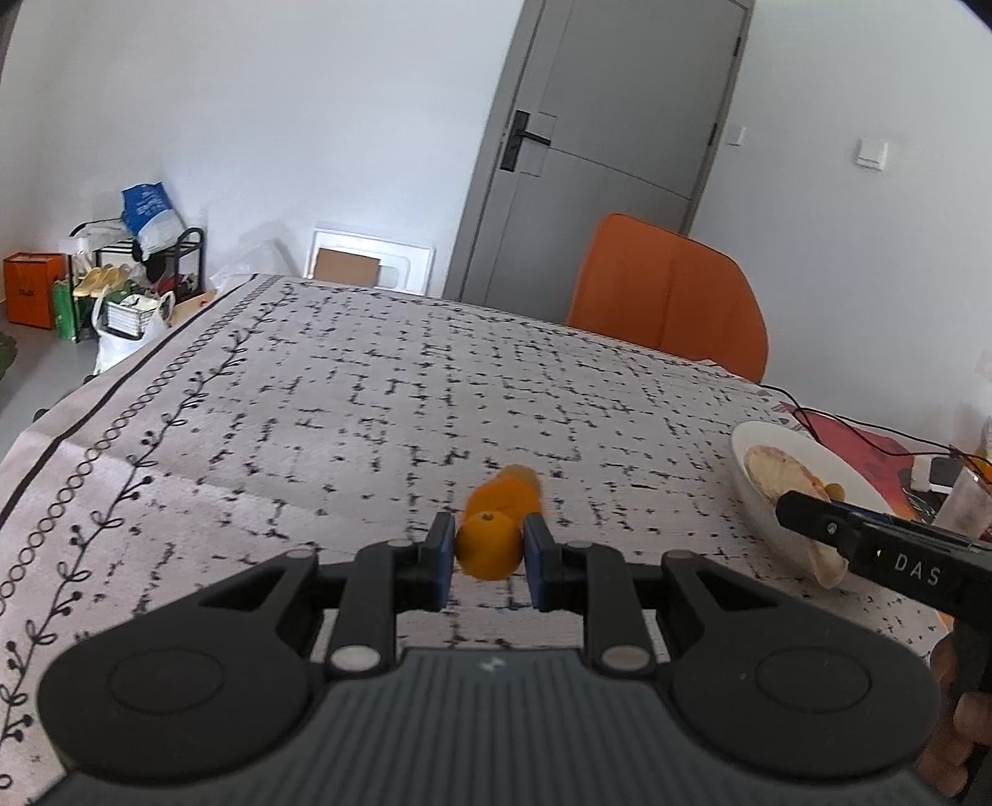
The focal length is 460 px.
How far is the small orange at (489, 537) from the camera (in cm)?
14.0
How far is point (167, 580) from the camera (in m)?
0.15
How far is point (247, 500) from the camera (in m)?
0.20
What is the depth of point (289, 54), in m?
1.16
